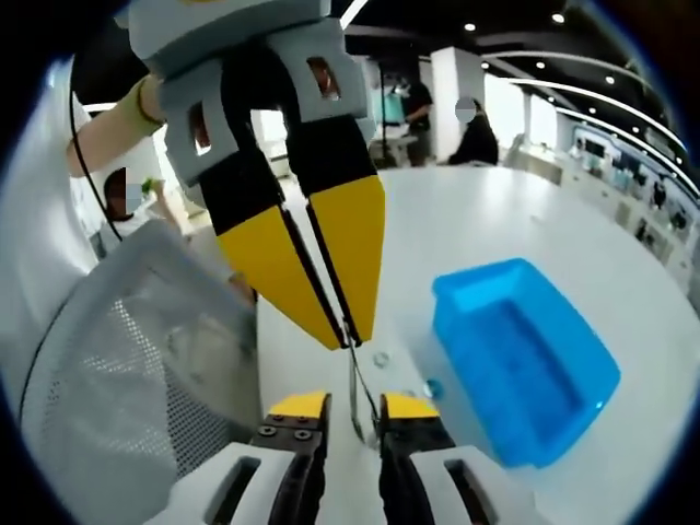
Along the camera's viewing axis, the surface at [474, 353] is 143 millimeters out.
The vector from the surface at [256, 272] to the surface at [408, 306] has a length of 201 millimeters.
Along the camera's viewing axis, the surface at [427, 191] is 520 millimeters out.
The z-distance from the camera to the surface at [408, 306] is 240 millimeters.
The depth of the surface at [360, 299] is 66 millimeters.
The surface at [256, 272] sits 61 millimeters from the camera.
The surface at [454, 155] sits 1555 millimeters from the camera.
